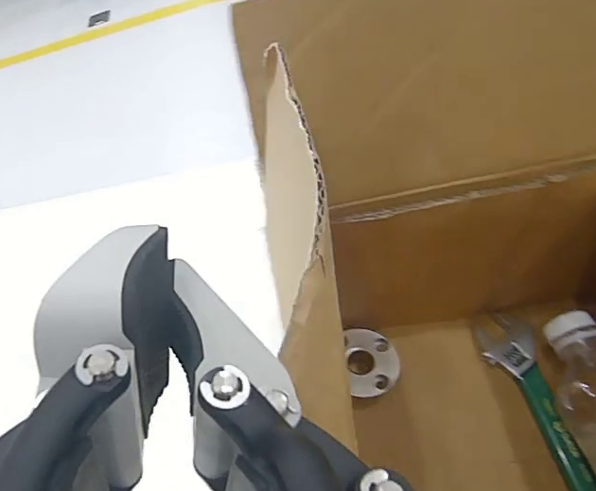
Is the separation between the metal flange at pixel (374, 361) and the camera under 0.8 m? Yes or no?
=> Yes
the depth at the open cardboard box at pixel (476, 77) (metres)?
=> Approximately 0.260 m
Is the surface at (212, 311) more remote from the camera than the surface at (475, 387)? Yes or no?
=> No
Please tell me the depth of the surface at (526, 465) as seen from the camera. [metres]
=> Approximately 0.345 m
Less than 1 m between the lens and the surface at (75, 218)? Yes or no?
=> Yes
